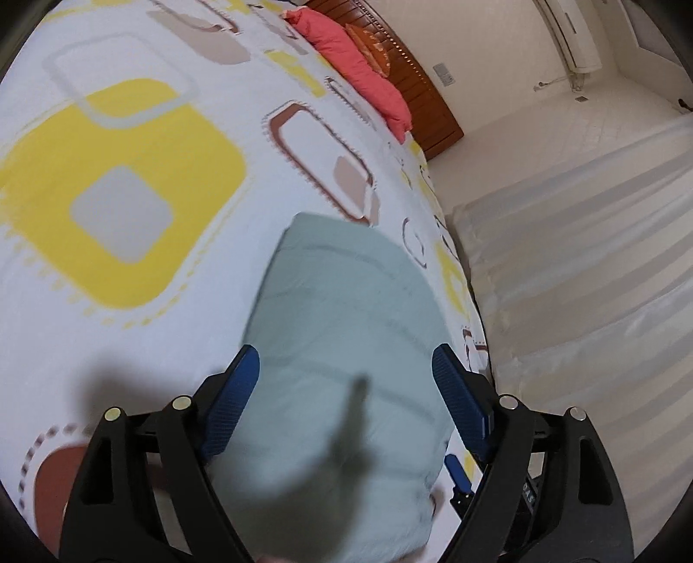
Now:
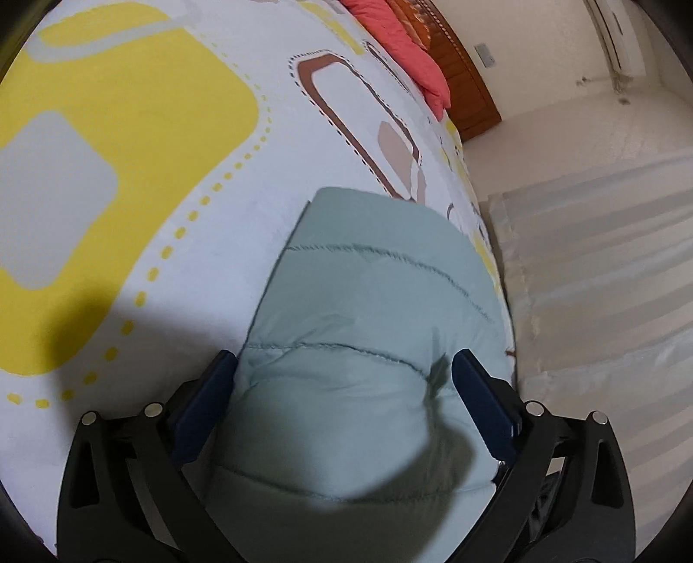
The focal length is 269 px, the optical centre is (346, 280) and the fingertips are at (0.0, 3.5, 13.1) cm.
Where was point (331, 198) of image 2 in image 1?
[303, 222]
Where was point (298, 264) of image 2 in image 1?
[283, 275]
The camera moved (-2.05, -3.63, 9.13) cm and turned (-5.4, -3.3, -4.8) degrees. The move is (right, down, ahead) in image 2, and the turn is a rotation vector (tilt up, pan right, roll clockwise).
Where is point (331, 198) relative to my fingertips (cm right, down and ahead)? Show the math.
In image 1: (303, 222)
Lens distortion: small
Without the rotation = (303, 222) rotated by (5.4, 3.3, 4.8) degrees = (324, 193)
Parallax in x = 324 - 331 = -7 px, too small to triangulate
Depth: about 15.7 cm
Right of the camera: about -0.9 cm
Down from the camera: about -5.0 cm
From the fingertips = (right, down, depth) - fingertips = (-0.9, -5.0, 15.7) - (0.0, 3.5, 13.1) = (-0.9, -8.5, 2.6) cm
Between the fingers? no
